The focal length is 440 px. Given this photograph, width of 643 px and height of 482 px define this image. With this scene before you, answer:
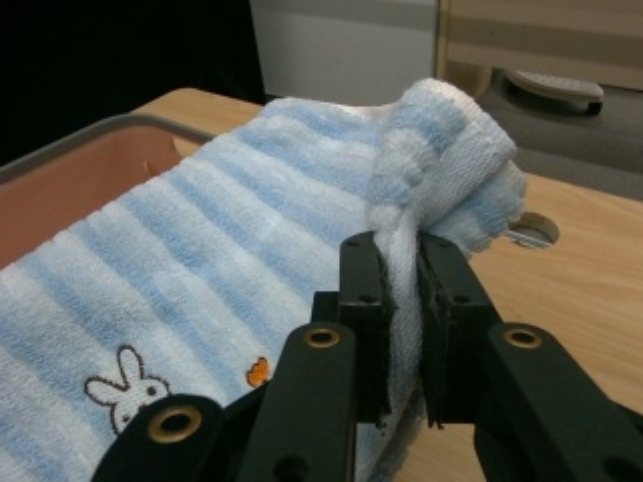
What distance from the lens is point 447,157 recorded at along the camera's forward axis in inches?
4.11

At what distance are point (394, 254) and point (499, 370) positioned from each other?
0.04m

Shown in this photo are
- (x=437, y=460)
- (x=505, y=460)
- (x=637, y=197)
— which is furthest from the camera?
(x=637, y=197)

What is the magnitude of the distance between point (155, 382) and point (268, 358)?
0.03m

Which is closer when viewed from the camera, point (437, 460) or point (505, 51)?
point (437, 460)

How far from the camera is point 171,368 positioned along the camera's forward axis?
0.13m

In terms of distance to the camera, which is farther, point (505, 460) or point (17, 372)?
point (17, 372)

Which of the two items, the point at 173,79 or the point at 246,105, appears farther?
the point at 173,79

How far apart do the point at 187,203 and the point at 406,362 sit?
0.377 ft

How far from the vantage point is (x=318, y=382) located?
0.06 m

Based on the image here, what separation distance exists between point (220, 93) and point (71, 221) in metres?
1.27

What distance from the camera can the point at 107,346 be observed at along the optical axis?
0.444ft

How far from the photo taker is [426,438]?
25.0 cm

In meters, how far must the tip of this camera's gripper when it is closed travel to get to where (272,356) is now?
0.04

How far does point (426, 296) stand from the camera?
3.48 inches

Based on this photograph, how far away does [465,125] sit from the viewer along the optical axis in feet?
0.34

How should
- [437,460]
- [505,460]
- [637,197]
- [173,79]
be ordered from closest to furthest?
[505,460] → [437,460] → [637,197] → [173,79]

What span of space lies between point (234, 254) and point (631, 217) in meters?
0.37

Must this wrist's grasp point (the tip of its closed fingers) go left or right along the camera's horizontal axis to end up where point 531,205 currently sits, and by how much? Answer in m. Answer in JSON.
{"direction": "right", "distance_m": 0.178}

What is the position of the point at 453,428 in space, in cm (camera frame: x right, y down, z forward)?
(7.8, 11.2, 25.2)

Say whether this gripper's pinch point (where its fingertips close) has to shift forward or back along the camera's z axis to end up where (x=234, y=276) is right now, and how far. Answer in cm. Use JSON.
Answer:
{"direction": "forward", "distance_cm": 4.1}

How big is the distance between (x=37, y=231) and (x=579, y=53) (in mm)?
1295

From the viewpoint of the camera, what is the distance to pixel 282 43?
164.0 cm

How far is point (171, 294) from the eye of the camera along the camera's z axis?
14.9 centimetres

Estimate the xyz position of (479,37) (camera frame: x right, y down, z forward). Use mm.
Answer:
(470, -607, 1259)

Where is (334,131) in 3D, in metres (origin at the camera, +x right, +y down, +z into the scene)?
(0.006, -0.047, 0.186)

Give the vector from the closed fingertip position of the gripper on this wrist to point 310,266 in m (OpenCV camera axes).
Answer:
(-0.021, 0.000, 0.034)
